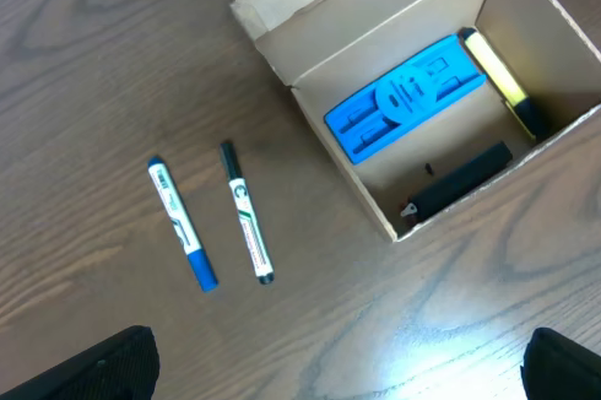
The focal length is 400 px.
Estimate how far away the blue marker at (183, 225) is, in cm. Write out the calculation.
Real span ~ 13.8 cm
Endpoints: (153, 159), (212, 290)
Apparent span = sqrt((212 - 153)**2 + (290 - 159)**2) = 144 px
Distance = focal length * real span / apparent span = 400 * 13.8 / 144 = 38.3 cm
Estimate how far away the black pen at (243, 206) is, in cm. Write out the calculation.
Real span ~ 13.9 cm
Endpoints: (223, 143), (268, 283)
Apparent span = sqrt((268 - 223)**2 + (283 - 143)**2) = 147 px
Distance = focal length * real span / apparent span = 400 * 13.9 / 147 = 37.8 cm
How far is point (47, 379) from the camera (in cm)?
6.6
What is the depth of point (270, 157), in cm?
38.7
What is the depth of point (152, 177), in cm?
38.0
